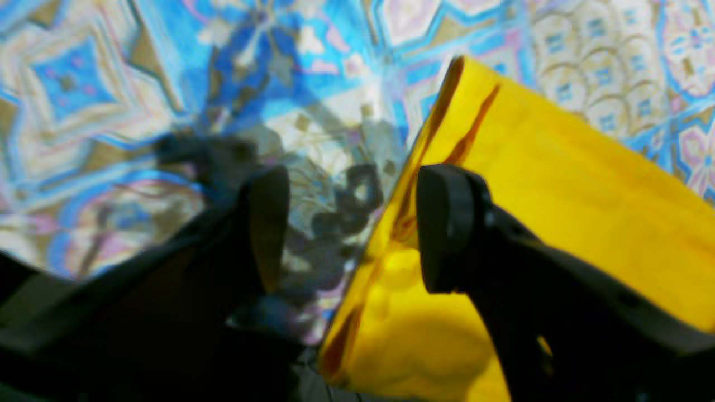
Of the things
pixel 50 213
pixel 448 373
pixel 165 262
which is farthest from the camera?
pixel 448 373

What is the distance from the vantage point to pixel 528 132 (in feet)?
0.549

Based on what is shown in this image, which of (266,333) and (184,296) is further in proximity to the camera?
(266,333)

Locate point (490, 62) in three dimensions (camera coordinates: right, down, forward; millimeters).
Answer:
(66, -73, 157)

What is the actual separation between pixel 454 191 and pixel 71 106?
0.159 m

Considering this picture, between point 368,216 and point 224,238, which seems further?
point 368,216

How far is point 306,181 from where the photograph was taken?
0.487 feet

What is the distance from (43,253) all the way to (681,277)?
384mm

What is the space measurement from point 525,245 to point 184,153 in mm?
139

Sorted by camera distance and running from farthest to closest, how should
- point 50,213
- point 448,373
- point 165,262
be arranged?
1. point 448,373
2. point 50,213
3. point 165,262

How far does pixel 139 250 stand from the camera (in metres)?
0.139

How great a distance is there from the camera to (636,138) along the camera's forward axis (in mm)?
185

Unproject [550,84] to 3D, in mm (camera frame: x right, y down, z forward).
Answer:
(103, -66, 167)

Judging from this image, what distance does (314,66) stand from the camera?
14.1cm

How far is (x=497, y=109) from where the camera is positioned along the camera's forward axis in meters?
0.159

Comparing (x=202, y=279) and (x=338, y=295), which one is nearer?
(x=202, y=279)

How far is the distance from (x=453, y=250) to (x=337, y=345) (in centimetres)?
10.8

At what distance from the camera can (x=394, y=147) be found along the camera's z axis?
0.154m

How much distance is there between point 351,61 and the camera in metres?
0.144

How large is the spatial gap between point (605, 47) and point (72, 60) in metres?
0.263

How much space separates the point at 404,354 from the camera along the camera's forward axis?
0.171m

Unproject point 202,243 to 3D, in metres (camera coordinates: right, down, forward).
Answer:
(-0.039, 0.010, 0.074)

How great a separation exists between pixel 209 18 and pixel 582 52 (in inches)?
7.54
